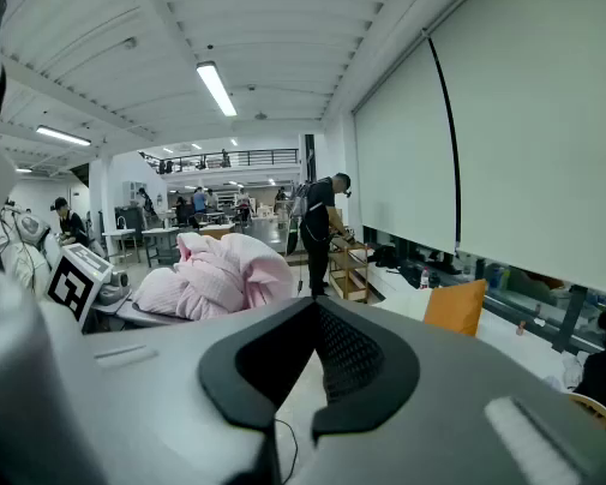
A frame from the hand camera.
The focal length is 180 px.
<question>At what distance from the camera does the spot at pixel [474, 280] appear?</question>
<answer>About 135.2 centimeters.</answer>
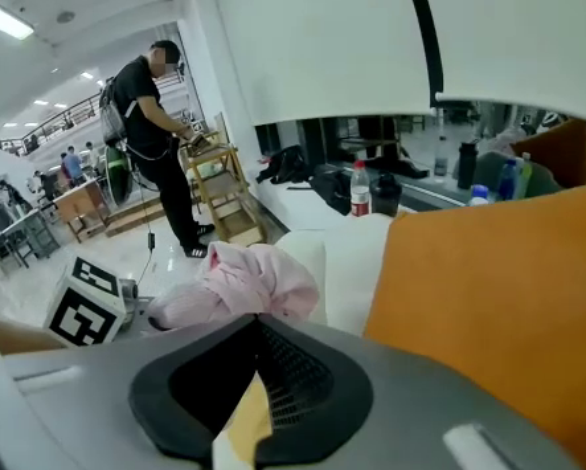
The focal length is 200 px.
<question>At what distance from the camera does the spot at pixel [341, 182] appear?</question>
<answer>About 94.0 centimeters.</answer>
